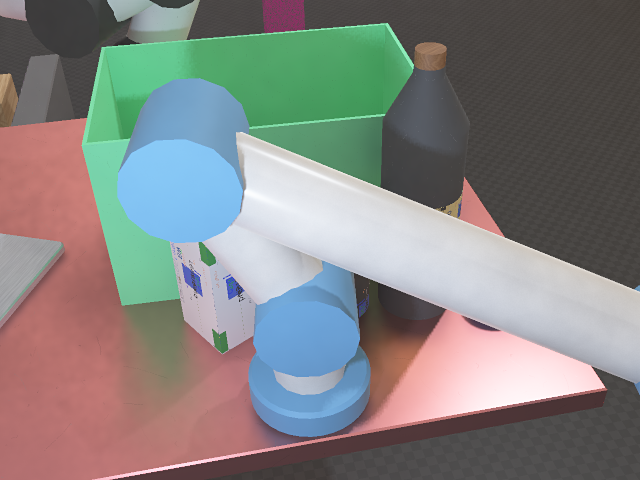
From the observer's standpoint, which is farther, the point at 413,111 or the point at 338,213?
the point at 413,111

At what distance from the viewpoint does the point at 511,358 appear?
806 millimetres

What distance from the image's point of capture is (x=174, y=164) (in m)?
0.548

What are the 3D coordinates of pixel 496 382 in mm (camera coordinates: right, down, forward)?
(185, 150, 779)

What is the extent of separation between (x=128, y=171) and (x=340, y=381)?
0.315 meters

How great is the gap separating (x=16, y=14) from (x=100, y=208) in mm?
422

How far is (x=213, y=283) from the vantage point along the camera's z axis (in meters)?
0.761

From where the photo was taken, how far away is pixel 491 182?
7.551ft

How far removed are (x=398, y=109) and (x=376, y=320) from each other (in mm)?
257

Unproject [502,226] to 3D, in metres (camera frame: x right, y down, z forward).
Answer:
(0.520, -0.038, 2.117)

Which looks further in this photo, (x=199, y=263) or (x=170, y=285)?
(x=170, y=285)

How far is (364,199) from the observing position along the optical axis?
0.584 meters

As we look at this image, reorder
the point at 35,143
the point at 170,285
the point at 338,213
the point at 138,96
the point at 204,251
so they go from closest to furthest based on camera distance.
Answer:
the point at 338,213
the point at 204,251
the point at 170,285
the point at 138,96
the point at 35,143

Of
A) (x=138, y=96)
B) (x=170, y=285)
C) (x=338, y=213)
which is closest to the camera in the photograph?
(x=338, y=213)

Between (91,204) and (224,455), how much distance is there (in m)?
0.497

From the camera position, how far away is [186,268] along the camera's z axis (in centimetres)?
79.4

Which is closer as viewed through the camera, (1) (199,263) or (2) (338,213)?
(2) (338,213)

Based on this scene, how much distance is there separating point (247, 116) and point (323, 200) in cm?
50.7

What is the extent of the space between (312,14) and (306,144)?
2.864m

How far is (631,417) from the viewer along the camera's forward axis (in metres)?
1.565

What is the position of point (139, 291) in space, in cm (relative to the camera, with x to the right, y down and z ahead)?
(-21.5, 6.1, 88.3)

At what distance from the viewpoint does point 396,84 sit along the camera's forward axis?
38.43 inches

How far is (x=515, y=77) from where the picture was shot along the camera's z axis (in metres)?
2.895
